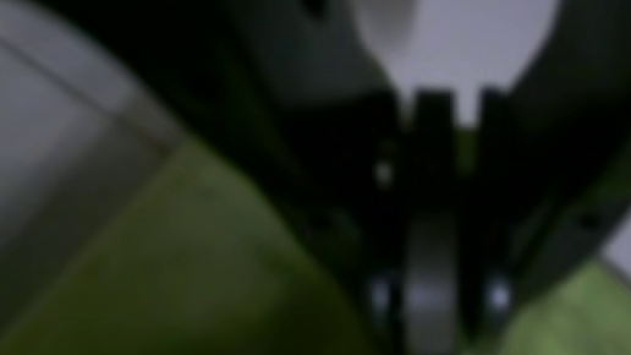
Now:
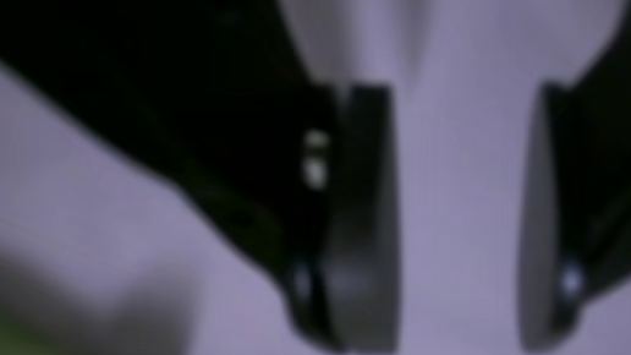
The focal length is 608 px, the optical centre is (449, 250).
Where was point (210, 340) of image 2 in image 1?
hidden
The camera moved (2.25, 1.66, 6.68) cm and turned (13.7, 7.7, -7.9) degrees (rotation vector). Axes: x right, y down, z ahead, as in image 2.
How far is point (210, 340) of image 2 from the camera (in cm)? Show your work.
Match in image 1: hidden, so can't triangulate
Estimated depth: about 13.3 cm
